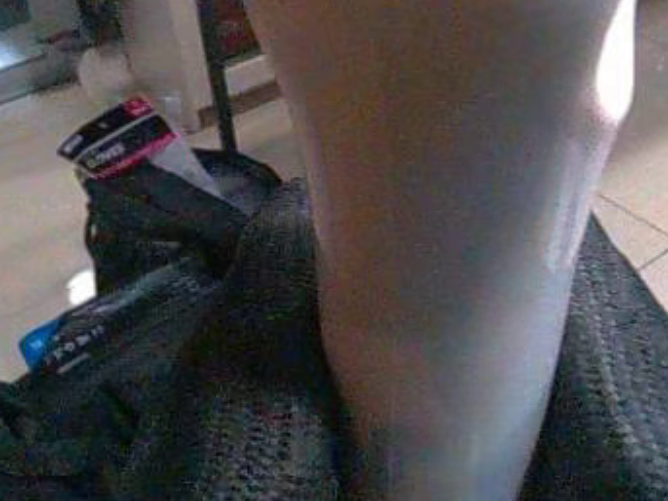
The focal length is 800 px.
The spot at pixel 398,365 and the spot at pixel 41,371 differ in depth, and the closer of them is the spot at pixel 398,365.
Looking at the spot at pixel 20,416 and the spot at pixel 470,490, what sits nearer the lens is the spot at pixel 470,490.
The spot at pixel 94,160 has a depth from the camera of 37.0 inches.
